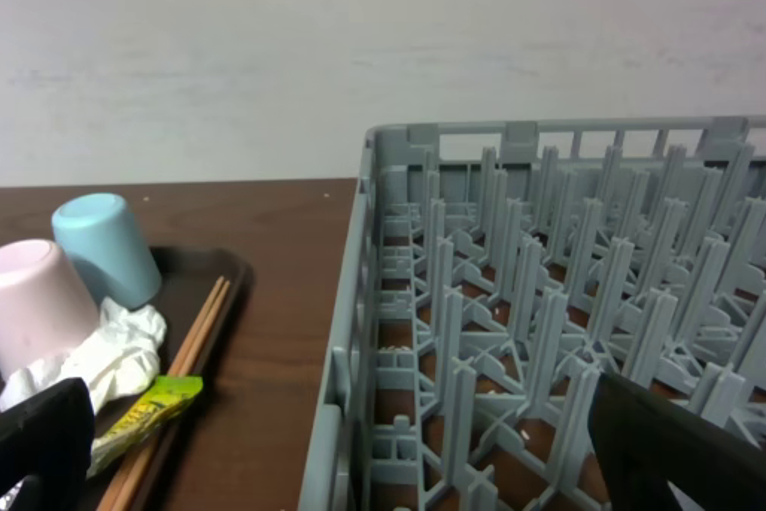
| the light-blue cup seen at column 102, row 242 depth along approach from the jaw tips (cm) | 26.3 |
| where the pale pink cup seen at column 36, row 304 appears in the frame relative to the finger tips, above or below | above |
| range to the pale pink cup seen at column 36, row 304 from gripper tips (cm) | 29.0 |
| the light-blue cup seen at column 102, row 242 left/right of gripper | left |
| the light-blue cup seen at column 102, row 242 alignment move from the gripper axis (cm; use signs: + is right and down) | (-18.8, 8.3) |
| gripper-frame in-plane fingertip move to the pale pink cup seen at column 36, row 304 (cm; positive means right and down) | (-19.9, 9.4) |
